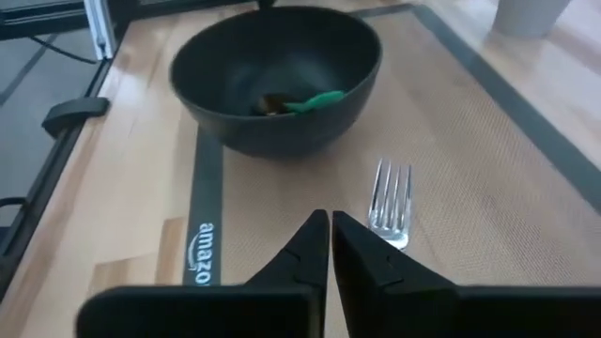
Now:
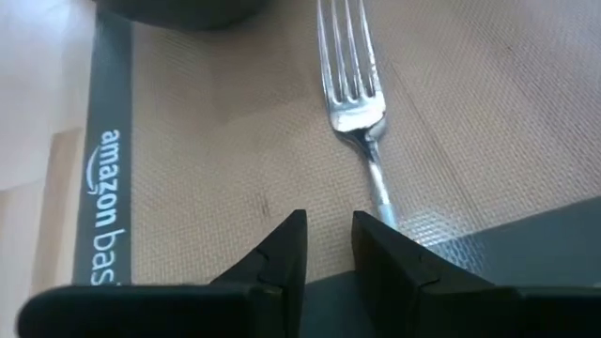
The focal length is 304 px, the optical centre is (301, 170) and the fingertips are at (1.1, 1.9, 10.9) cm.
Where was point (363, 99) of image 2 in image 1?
[394, 230]
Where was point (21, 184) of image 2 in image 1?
[139, 255]
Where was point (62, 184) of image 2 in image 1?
[170, 259]
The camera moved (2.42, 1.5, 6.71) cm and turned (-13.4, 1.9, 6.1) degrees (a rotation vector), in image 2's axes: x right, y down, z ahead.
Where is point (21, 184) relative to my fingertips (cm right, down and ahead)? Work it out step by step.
In image 1: (139, 255)
Lens distortion: small
Corrected for the turn = (139, 255) rotated by (13.4, -1.9, -6.1) degrees = (139, 199)
Parallax in x = 139 − 21 = 118 px
Pixels from centre = 139 − 301 = -162 px
Depth = (focal length × move right − pixels from centre × move ahead) ÷ parallax = (304 × 2.42 − (-162) × 6.71) ÷ 118 = (735.68 − (-1087.02)) ÷ 118 = 1822.7 ÷ 118 = 15.4 cm
Right of the camera ≈ -14.4 cm
Down from the camera ≈ 0.7 cm
From the fingertips = (right, down, depth) − fingertips = (-14.4, 0.7, 15.4) − (1.1, 1.9, 10.9) = (-15.5, -1.2, 4.5) cm
If I closed now, would that point be between the fingertips? no
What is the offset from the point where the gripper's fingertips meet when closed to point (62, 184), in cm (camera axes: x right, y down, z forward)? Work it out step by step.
In image 1: (170, 259)
Lens distortion: small
Corrected for the turn = (170, 259) rotated by (13.4, -1.9, -6.1) degrees = (170, 200)
Parallax in x = 170 − 62 = 108 px
Pixels from centre = 170 − 301 = -131 px
Depth = (focal length × move right − pixels from centre × move ahead) ÷ parallax = (304 × 2.42 − (-131) × 6.71) ÷ 108 = (735.68 − (-879.01)) ÷ 108 = 1614.69 ÷ 108 = 15.0 cm
Right of the camera ≈ -12.0 cm
Down from the camera ≈ 0.7 cm
From the fingertips = (right, down, depth) − fingertips = (-12.0, 0.7, 15.0) − (1.1, 1.9, 10.9) = (-13.1, -1.2, 4.1) cm
If I closed now, would that point be between the fingertips? no
